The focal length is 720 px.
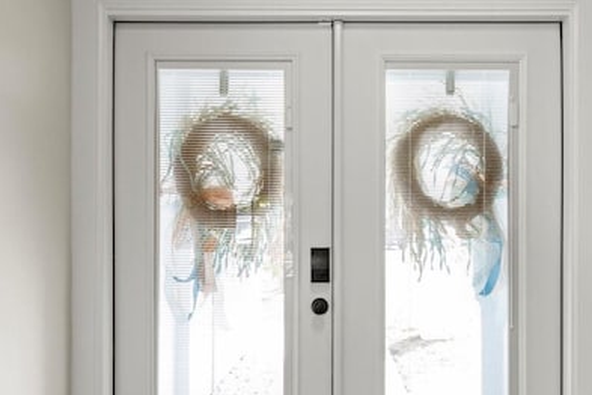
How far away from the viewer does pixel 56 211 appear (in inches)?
105

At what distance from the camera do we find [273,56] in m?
2.87

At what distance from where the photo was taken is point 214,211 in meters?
2.86

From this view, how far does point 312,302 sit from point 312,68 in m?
0.93

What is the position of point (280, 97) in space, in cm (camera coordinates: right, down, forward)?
(-6, -40, 287)

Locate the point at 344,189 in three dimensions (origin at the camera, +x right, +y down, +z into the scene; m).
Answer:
(0.19, -0.03, 2.83)

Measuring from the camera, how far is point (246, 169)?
2.87 m

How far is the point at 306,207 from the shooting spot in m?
2.84

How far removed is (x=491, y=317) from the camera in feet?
9.17

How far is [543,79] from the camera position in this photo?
2802mm

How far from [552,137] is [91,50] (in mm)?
1822

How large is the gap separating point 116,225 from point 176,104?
534mm

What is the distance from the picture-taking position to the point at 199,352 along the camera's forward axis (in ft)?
9.31

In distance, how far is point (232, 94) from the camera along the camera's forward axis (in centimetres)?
288

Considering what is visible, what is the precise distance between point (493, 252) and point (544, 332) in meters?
0.37

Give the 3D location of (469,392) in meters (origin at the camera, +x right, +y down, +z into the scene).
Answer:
(0.69, 0.78, 2.78)

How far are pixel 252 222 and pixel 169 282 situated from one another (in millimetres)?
408

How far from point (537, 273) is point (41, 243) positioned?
1858 millimetres
